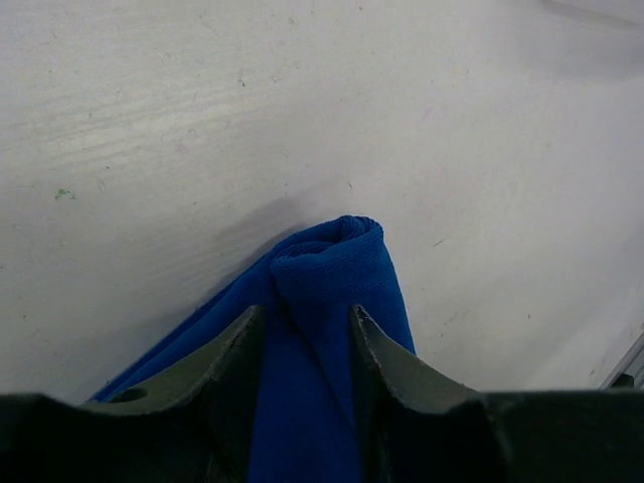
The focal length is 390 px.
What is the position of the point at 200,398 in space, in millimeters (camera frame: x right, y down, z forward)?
(-23, 27, 69)

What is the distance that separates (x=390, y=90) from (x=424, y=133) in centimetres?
3.5

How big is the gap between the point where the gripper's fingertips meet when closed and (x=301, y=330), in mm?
46

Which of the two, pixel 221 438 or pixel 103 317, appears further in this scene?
pixel 103 317

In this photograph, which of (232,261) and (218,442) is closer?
(218,442)

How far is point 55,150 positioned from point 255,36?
0.10 m

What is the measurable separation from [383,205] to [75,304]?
0.521 ft

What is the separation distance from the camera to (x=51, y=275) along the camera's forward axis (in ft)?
0.47

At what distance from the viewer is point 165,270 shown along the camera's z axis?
166mm

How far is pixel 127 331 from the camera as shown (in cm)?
16.0

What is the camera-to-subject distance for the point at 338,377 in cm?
19.9

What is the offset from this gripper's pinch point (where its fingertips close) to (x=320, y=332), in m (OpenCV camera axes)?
(0.004, 0.017, 0.038)

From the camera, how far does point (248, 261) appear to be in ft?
0.61

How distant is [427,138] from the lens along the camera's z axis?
0.796 feet

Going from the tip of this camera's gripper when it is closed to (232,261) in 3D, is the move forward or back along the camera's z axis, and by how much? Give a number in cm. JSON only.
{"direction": "forward", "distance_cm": 3.4}

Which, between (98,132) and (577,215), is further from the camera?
(577,215)

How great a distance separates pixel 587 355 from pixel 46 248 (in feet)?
1.59

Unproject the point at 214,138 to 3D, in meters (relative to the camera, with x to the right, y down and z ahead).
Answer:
(-0.050, -0.046, 0.171)

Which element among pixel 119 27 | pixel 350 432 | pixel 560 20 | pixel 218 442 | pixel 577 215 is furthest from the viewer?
pixel 577 215

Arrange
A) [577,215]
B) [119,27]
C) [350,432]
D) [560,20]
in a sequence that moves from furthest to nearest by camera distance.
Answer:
1. [577,215]
2. [560,20]
3. [350,432]
4. [119,27]

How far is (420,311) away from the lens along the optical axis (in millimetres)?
258

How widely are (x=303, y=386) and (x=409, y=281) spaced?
3.70 inches

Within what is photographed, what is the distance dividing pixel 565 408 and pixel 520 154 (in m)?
0.31

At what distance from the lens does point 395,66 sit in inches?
8.74

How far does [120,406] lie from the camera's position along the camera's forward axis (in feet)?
0.20

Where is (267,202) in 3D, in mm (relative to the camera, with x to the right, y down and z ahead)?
(-29, -20, 188)

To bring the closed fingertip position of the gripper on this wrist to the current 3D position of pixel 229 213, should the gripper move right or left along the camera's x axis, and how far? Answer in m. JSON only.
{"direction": "left", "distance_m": 0.037}
